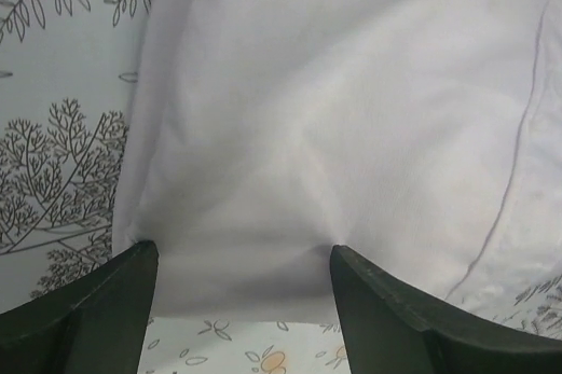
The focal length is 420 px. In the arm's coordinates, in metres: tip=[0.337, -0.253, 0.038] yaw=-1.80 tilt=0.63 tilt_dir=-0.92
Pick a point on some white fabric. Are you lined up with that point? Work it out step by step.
White fabric: at (373, 96)
Where the gripper would land if lowered straight down: (235, 246)
Error right in the picture ≈ 0.055 m
Error up in the picture ≈ 0.050 m
Picture right, in the arm's axes = (cos(yaw), sin(yaw)) = (cos(-1.80), sin(-1.80)) = (-0.227, -0.974)
Picture up, in the arm's axes = (-sin(yaw), cos(yaw)) = (0.974, -0.227)
Move = error right × picture right + error up × picture up = 0.055 × (-0.227, -0.974) + 0.050 × (0.974, -0.227) = (0.036, -0.065) m
Target = tip + move = (0.337, -0.253) + (0.036, -0.065) = (0.373, -0.318) m
Distance to move = √(0.036² + (-0.065)²) = 0.074 m
Lined up (within 0.02 m)? 0.074 ≥ 0.02, so no
